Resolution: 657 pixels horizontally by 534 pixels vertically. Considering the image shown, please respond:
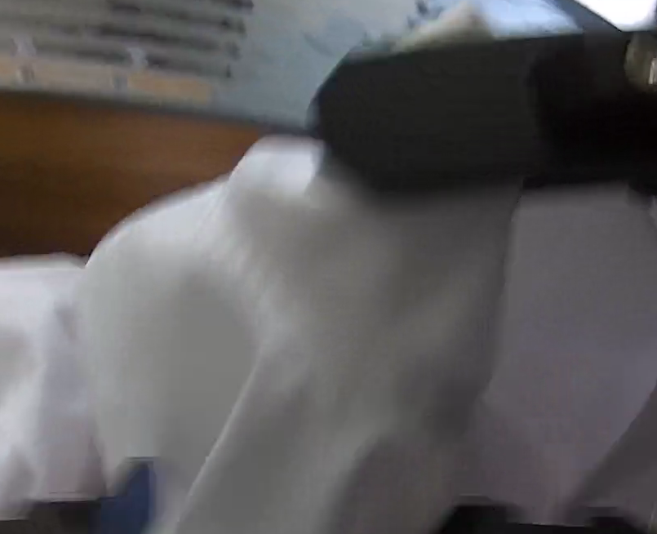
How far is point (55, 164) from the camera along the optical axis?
0.472 m

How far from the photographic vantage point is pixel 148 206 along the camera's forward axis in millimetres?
532

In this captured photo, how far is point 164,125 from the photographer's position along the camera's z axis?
0.496 m

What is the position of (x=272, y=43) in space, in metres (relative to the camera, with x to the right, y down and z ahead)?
(-0.046, -0.195, 0.503)

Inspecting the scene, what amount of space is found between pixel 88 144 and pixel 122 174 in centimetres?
4.2

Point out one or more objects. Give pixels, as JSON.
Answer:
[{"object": "white shirt", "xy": [350, 349]}]

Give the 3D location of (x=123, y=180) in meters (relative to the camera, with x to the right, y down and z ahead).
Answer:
(-0.178, -0.079, 0.509)

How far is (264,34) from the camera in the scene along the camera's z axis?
49.6 cm

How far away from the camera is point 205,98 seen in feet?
1.664

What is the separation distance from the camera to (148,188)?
0.524m

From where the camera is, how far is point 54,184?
0.480 m

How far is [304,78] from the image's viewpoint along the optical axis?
0.536 meters
